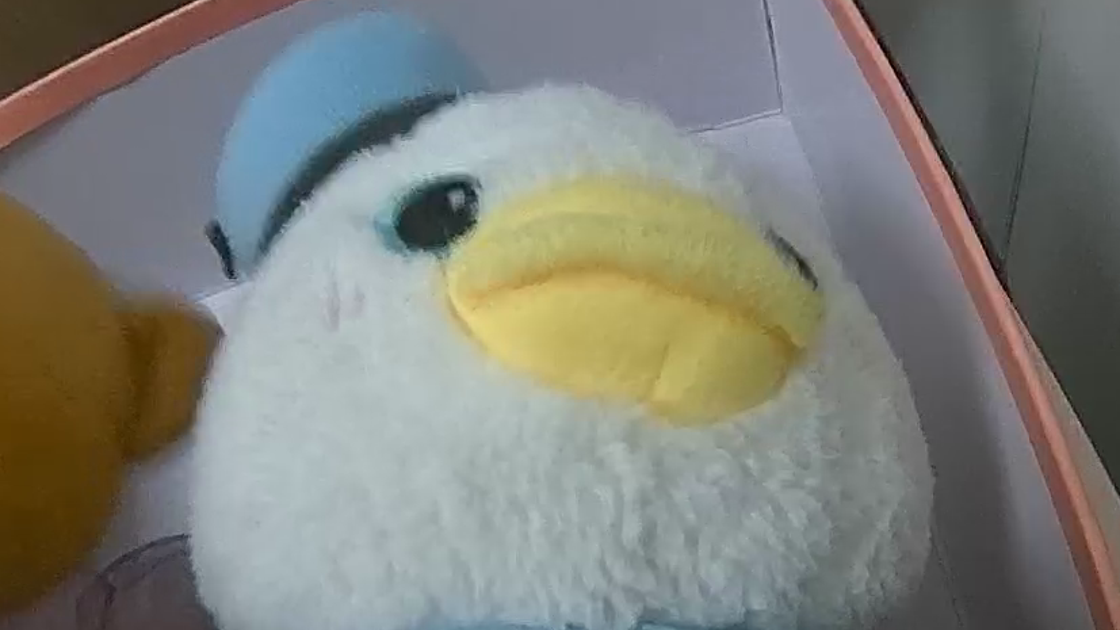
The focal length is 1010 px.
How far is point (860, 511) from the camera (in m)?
0.110
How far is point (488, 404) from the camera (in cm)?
10.6
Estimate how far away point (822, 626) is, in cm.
10.9
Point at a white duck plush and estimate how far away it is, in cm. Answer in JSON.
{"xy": [565, 465], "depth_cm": 10.3}
